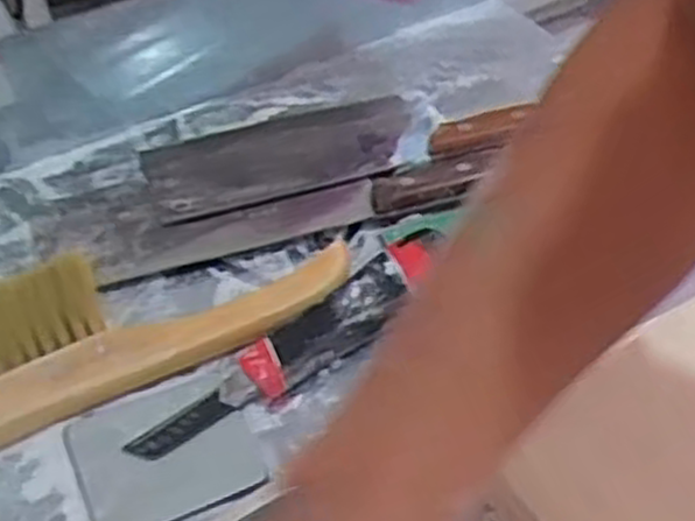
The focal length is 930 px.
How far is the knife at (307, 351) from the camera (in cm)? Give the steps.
Edge pixels: (156, 460), (453, 214)
Physical span across the line of sight ≈ 21.1 cm
Span in the image = sqrt((453 - 156)^2 + (460 - 214)^2) = 386 px
Distance = focal length * physical span / span in the image = 930 * 21.1 / 386 = 50.8 cm
